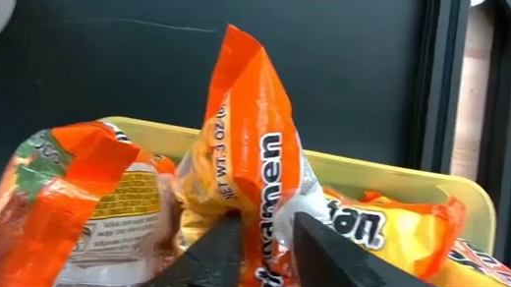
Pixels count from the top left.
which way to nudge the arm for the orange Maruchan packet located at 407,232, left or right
Right, I think.
